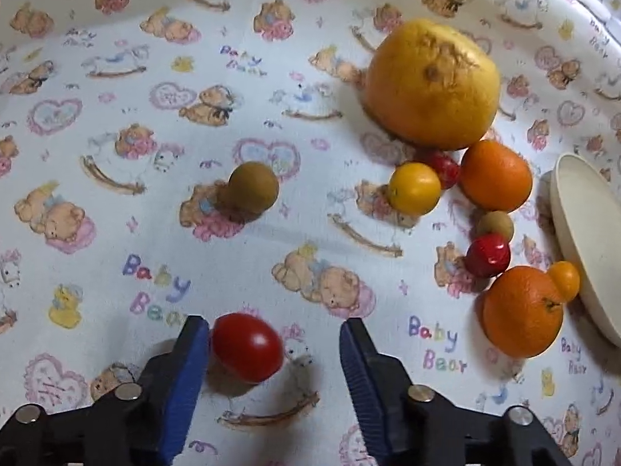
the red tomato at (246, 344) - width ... 0.028 m
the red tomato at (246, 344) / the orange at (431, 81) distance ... 0.158 m
